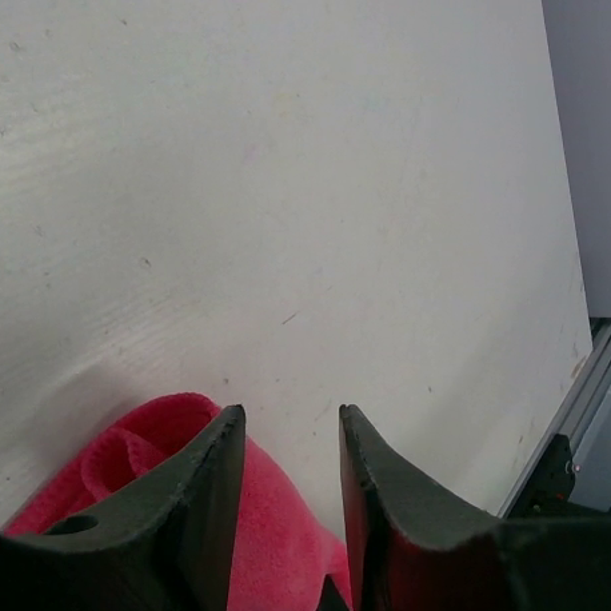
The TCP must translate sideways to align with the pink towel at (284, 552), by 7 millimetres to the left.
